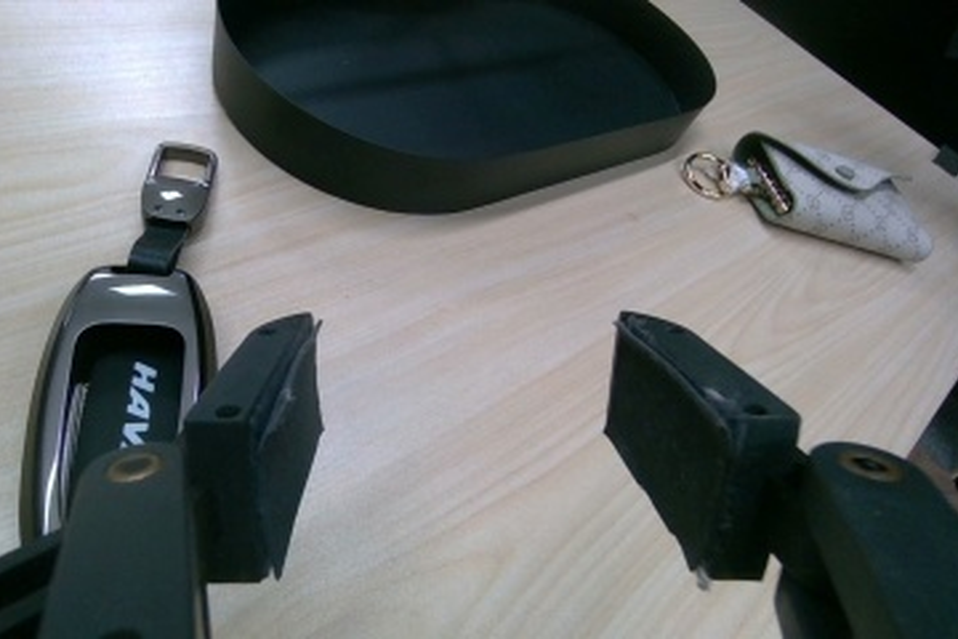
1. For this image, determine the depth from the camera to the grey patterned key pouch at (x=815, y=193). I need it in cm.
30.6 centimeters
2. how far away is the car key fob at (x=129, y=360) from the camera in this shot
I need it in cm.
14.9 centimeters
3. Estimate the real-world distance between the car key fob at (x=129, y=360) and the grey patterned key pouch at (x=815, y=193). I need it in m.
0.339 meters
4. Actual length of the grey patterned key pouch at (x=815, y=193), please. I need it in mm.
135 millimeters
